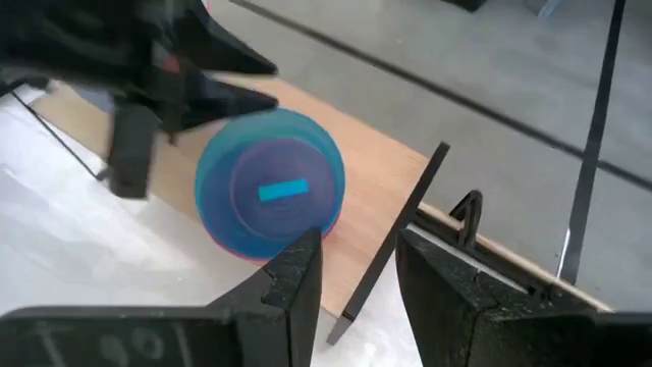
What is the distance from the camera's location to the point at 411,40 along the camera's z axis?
6.832 ft

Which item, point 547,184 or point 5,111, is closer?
point 5,111

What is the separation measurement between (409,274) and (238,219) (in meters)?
0.137

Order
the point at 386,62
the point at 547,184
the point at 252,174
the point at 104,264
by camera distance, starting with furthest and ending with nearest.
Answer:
the point at 386,62 > the point at 547,184 > the point at 104,264 > the point at 252,174

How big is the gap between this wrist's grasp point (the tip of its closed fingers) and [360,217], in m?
0.216

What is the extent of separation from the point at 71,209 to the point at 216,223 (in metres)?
0.386

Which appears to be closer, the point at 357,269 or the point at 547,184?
the point at 357,269

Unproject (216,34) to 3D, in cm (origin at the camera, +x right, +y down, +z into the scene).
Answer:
(-8.1, -10.8, 23.4)

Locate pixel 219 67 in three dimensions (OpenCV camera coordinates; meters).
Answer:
(-0.086, -0.092, 0.255)

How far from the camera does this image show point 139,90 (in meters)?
0.199

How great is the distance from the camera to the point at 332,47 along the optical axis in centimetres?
196.8

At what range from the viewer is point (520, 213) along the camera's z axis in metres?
1.465

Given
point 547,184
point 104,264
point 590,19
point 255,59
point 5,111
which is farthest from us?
point 590,19

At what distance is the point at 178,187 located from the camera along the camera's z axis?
324mm

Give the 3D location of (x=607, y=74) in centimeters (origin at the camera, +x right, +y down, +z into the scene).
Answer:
(174.9, -70.7, 208.1)

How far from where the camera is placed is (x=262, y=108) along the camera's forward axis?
24.2 cm

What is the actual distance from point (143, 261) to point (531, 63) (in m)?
2.380

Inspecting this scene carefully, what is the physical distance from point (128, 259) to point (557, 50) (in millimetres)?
2672

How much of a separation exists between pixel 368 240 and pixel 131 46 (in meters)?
0.233

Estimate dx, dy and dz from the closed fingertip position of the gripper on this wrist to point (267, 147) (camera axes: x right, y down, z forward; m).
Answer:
(-0.052, -0.044, 0.107)

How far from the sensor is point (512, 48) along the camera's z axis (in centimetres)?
213.4

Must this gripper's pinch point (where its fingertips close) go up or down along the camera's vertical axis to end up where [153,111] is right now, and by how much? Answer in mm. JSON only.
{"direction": "up", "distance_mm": 57}

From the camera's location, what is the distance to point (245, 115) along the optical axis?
238mm

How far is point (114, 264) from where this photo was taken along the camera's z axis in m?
0.426

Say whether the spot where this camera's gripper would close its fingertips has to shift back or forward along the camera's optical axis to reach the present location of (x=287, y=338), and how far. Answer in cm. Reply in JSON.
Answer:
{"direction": "back", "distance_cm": 4.6}
